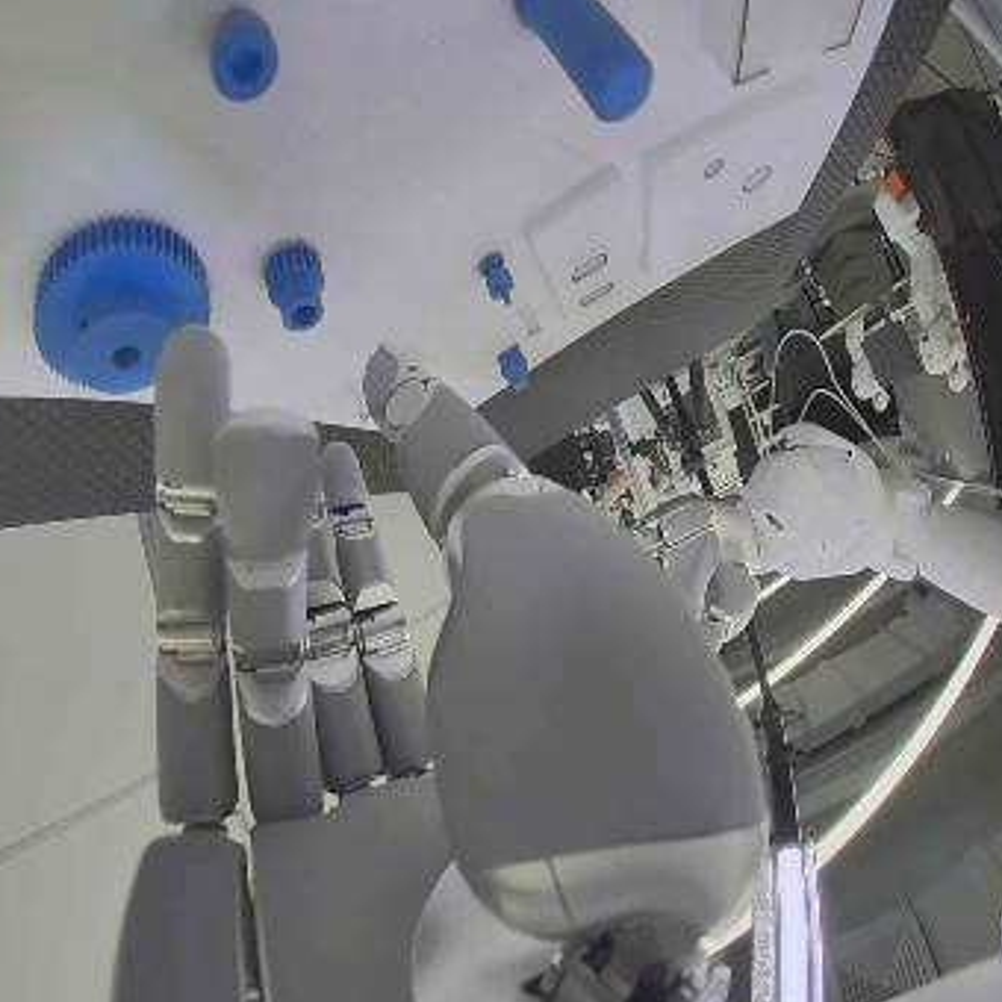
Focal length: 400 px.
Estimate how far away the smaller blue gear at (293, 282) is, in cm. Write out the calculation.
Actual span ≈ 2.8 cm
Opposite edges: (293, 243), (293, 331)
Span in the image = 331 − 243 = 88 px
Depth = focal length × actual span ÷ span in the image = 400 × 2.8 ÷ 88 = 12.7 cm
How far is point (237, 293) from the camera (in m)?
0.132
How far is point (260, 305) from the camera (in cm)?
14.4
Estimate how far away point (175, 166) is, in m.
0.076
